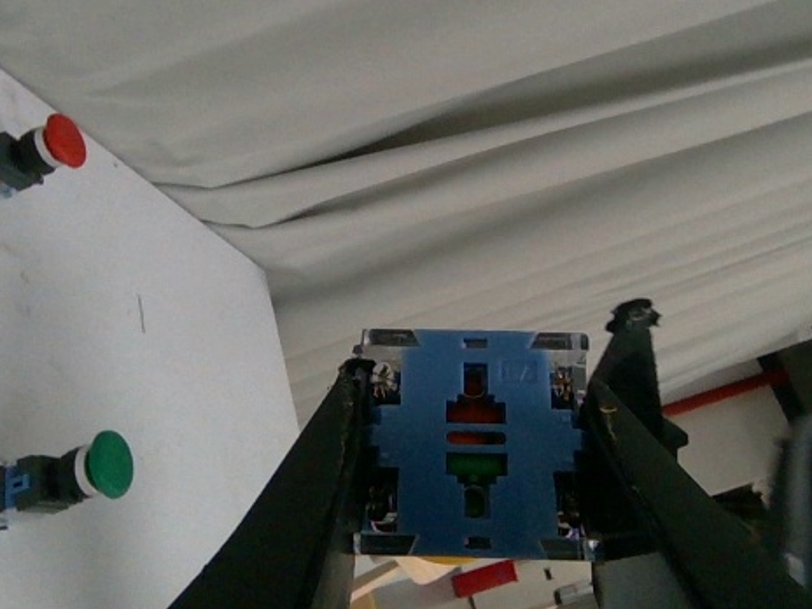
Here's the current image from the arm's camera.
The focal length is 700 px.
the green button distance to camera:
39.2 centimeters
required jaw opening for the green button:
2.7 centimeters
